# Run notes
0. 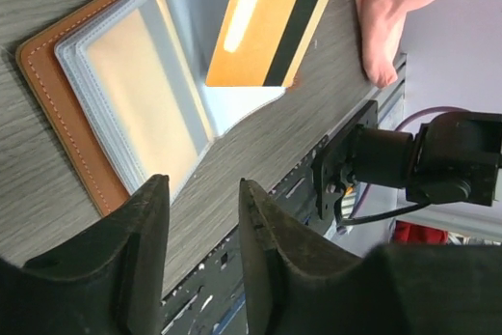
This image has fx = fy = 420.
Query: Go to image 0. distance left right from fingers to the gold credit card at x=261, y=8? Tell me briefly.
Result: 2.7 centimetres to the right or so.
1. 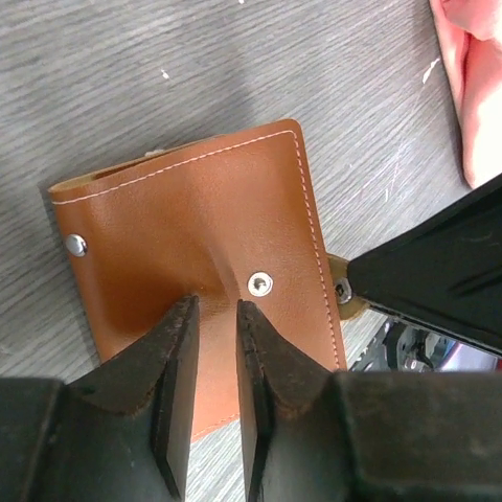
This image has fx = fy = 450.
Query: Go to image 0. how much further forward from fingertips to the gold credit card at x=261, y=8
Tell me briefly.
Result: Estimated 8.5 centimetres.
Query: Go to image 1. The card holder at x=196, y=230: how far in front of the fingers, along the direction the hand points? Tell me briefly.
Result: The card holder at x=196, y=230 is 1.1 centimetres ahead.
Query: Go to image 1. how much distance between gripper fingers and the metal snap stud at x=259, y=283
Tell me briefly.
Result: approx 1.8 centimetres
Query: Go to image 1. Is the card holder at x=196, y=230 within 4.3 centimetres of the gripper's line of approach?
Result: Yes.
